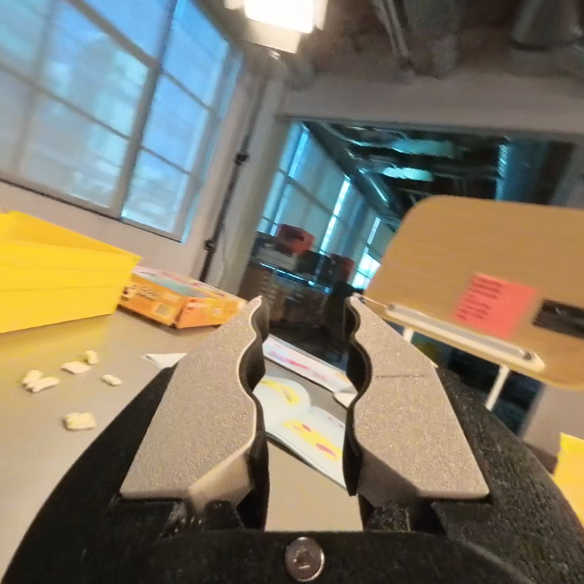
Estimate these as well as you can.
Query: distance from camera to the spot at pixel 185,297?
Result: About 57.9 centimeters.
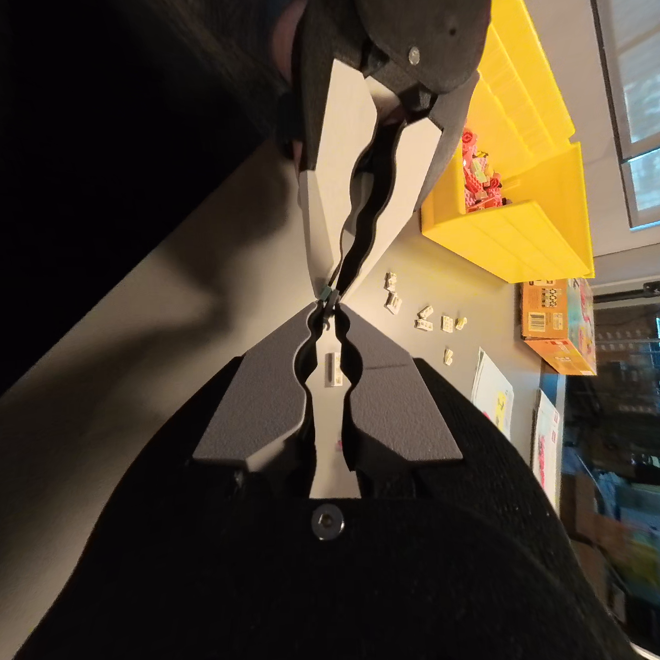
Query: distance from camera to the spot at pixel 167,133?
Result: About 14.7 centimeters.
